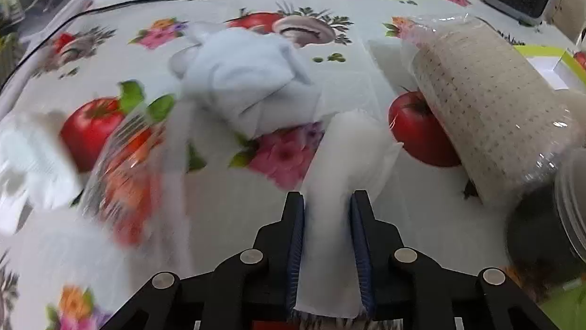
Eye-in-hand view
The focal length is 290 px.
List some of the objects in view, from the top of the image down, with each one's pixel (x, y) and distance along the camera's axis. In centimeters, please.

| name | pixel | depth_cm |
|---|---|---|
| clear plastic bag | [506, 127] | 12.9 |
| clear plastic bag | [122, 190] | 11.3 |

